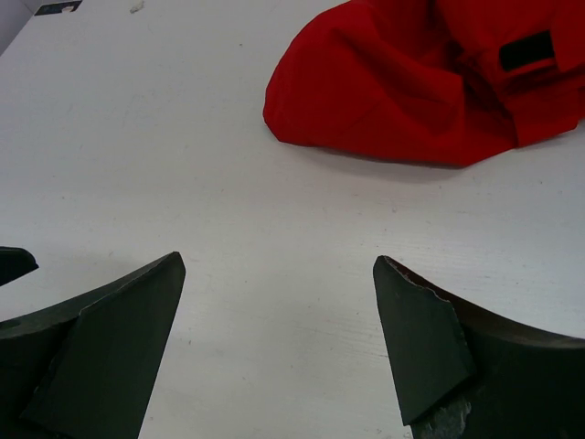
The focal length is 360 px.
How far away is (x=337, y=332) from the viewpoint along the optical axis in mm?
287

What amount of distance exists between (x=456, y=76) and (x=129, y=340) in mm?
290

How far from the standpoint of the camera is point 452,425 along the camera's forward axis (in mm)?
80

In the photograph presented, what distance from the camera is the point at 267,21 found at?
508 millimetres

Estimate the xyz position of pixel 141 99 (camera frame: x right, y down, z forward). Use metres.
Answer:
(-0.211, -0.175, 0.495)

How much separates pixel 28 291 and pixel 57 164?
0.593 feet

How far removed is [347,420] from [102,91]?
541mm

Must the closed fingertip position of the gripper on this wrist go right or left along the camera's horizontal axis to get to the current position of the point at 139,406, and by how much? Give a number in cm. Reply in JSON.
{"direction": "left", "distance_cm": 4.1}

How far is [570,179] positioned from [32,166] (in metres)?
0.622

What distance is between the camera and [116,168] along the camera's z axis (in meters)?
0.442

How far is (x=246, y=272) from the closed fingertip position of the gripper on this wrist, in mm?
188

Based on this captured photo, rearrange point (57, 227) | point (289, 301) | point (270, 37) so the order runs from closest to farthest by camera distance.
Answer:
point (289, 301) < point (57, 227) < point (270, 37)

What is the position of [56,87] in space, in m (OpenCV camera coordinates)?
(-0.378, -0.220, 0.565)

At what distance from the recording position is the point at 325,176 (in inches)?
14.15

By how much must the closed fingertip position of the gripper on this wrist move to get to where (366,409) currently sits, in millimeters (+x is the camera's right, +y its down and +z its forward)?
(60, 117, 108)

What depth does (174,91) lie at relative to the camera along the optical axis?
48.4cm

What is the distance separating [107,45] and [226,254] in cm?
47.4

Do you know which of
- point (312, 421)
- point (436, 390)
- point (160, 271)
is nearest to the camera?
point (436, 390)

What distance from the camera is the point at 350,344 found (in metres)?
0.280

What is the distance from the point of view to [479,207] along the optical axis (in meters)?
0.305

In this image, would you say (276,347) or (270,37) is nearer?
(276,347)

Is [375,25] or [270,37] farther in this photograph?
[270,37]

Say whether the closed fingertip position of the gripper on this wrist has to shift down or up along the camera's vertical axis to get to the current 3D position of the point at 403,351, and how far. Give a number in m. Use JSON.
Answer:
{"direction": "down", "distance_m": 0.023}

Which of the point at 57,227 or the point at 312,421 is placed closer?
the point at 312,421

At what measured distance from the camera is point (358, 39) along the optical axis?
26.0cm

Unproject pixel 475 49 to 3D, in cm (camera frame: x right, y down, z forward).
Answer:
(14.7, -14.1, 28.5)

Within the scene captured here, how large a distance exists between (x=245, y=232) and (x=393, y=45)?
0.685 ft
